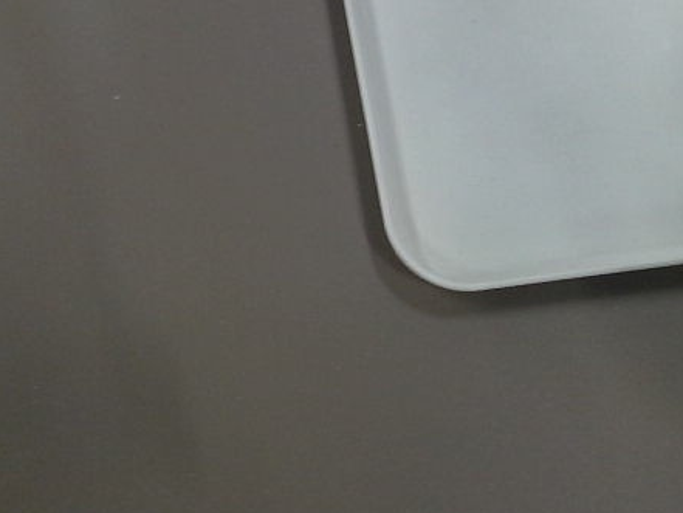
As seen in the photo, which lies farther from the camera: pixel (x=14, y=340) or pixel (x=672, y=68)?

pixel (x=672, y=68)

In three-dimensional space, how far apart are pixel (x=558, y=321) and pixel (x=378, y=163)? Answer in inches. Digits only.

4.1

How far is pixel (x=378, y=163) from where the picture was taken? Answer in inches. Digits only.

12.6

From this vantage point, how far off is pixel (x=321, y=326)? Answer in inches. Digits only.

12.0

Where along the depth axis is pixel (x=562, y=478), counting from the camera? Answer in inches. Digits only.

11.7

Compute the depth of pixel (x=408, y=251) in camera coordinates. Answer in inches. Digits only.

12.3

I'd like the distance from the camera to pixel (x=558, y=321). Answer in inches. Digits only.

12.4

